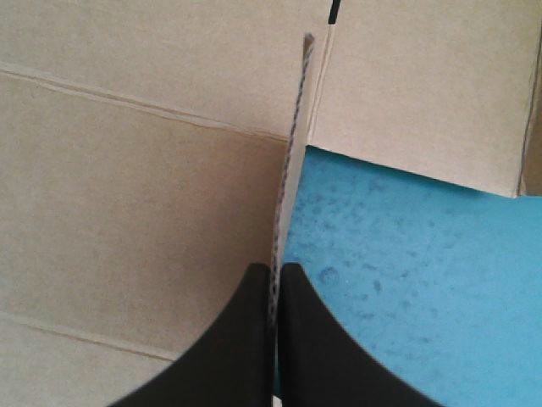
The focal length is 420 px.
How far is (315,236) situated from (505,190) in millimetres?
97

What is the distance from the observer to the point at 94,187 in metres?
0.189

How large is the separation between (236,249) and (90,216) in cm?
6.7

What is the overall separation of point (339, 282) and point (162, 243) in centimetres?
8.4

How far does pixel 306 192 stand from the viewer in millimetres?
200

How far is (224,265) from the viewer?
0.629 ft

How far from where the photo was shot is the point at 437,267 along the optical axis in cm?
20.4

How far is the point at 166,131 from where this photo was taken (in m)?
0.195

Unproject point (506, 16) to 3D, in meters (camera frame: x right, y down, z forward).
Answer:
(0.123, -0.087, 0.220)

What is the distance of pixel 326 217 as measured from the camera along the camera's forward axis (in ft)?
0.657

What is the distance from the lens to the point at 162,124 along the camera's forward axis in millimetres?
196

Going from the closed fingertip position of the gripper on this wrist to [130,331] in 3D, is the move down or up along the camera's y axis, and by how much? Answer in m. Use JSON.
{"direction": "down", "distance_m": 0.033}

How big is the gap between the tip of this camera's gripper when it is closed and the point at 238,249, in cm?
7.2

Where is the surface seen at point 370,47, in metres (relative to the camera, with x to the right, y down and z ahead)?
(0.050, -0.068, 0.210)

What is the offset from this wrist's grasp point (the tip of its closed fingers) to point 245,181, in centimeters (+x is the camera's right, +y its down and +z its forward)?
(-1.3, -3.3, 7.4)

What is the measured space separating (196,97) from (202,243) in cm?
6.9

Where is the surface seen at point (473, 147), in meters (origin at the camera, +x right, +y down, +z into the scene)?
(0.101, -0.018, 0.209)

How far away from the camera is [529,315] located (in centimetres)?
20.8

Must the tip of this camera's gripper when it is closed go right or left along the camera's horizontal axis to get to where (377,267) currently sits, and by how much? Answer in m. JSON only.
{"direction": "right", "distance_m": 0.050}

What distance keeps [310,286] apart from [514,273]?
6.06 inches

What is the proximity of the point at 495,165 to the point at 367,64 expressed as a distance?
0.265 ft

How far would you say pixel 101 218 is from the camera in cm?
18.8
